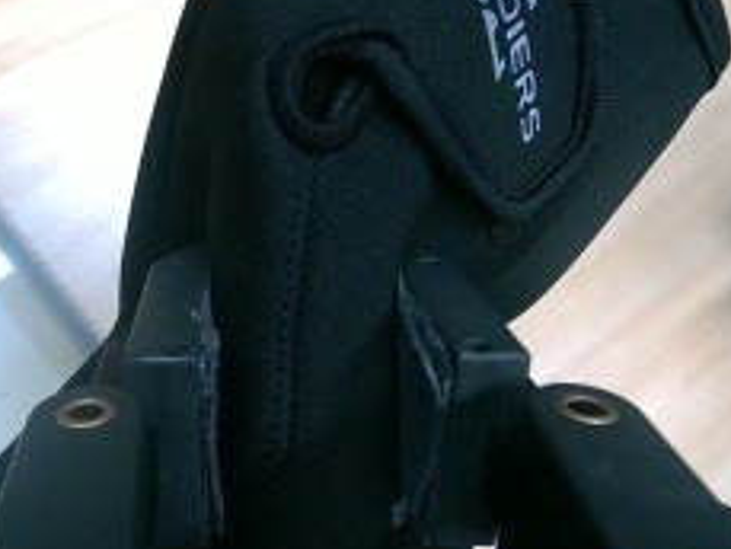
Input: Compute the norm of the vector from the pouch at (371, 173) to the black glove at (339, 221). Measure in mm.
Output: Straight line: 8 mm.
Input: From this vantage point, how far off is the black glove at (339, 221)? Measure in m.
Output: Depth: 0.090 m.
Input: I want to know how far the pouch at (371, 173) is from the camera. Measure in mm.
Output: Close to 92 mm.
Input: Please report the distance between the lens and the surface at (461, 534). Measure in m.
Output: About 0.087 m.
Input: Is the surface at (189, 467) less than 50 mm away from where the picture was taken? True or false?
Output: false
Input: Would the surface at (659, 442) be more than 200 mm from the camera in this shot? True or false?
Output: false
